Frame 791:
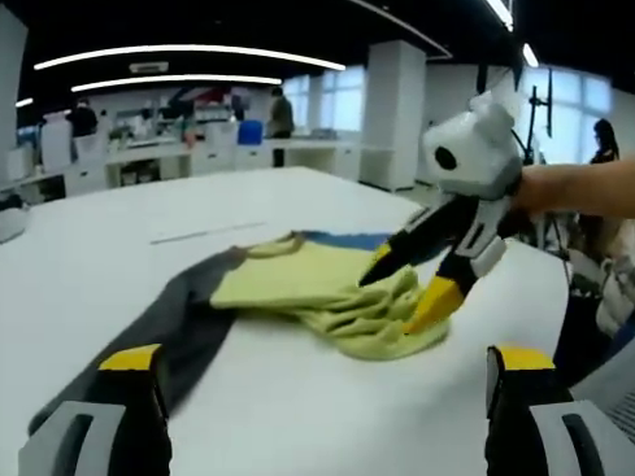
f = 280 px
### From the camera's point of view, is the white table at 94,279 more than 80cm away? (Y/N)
N

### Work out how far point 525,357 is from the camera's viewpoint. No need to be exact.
8cm

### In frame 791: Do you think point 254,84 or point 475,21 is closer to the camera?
point 475,21

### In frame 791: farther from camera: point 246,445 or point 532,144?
point 532,144

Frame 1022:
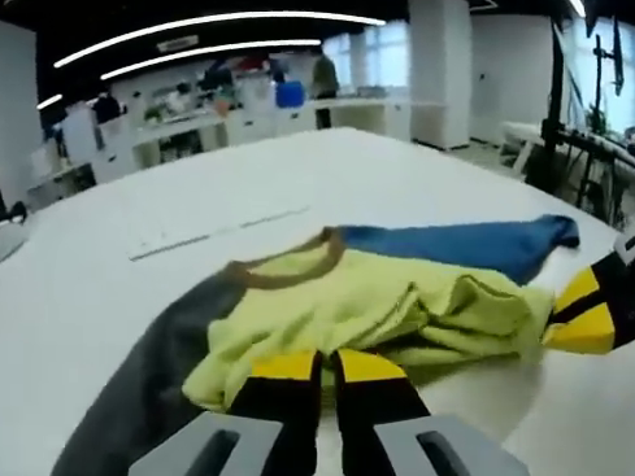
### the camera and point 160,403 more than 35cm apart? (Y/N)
N

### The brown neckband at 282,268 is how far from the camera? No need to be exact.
29cm

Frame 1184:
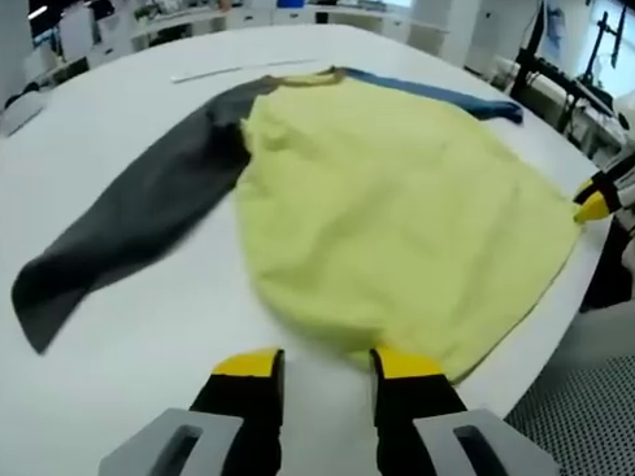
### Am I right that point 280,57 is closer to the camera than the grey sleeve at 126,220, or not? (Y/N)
N

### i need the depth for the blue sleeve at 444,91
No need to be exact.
41cm

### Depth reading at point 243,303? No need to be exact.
15cm

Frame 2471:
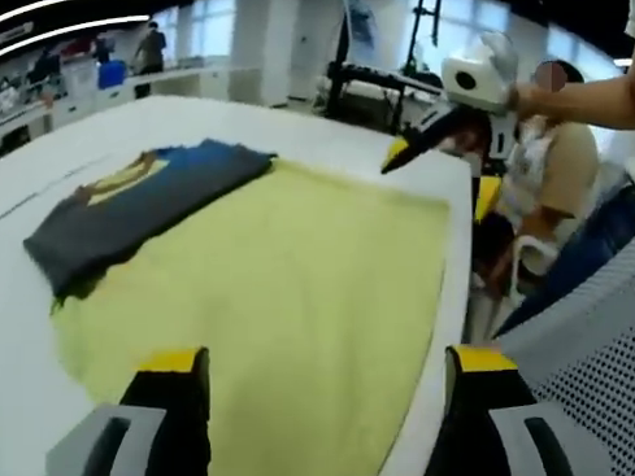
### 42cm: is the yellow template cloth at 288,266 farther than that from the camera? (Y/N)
N

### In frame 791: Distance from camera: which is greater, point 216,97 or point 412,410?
point 216,97

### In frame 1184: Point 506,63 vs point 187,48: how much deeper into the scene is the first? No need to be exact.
83cm

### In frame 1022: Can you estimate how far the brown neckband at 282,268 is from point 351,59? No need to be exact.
606cm

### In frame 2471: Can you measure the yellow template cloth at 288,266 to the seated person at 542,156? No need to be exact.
83cm

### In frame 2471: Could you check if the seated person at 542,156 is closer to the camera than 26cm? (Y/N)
N

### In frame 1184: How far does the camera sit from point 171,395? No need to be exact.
11cm

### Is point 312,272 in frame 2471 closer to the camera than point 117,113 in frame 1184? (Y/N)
Y

